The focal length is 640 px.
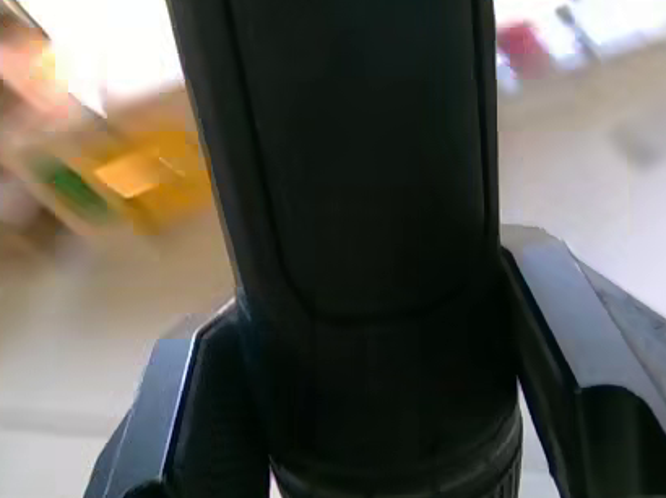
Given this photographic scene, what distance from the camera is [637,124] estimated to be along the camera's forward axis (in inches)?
14.64

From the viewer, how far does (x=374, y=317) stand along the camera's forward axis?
0.070 meters

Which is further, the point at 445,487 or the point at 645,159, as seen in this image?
the point at 645,159

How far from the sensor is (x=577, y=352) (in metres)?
0.062

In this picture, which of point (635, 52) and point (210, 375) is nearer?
point (210, 375)

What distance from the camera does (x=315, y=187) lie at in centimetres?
6.4

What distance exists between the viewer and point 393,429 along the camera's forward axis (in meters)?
0.076

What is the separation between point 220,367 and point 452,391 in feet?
0.092

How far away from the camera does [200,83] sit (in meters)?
0.063

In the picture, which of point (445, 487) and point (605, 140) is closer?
point (445, 487)

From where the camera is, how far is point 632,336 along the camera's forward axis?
0.210 feet

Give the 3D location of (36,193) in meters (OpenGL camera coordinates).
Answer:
(-0.218, 0.041, -0.460)

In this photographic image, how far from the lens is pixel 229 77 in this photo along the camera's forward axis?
60mm

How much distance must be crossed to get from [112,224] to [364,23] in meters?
0.467

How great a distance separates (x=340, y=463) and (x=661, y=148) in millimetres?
343

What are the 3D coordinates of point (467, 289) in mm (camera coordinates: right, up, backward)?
(15, -5, -72)

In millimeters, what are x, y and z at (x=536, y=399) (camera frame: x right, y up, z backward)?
(22, -16, -70)

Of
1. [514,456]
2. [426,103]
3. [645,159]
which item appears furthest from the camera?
[645,159]

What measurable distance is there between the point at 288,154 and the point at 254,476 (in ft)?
0.132

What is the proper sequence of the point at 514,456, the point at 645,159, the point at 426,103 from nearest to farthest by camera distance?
the point at 426,103 → the point at 514,456 → the point at 645,159

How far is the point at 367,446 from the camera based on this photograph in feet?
0.252

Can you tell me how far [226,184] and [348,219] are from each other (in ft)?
0.044

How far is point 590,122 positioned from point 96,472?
0.378 meters
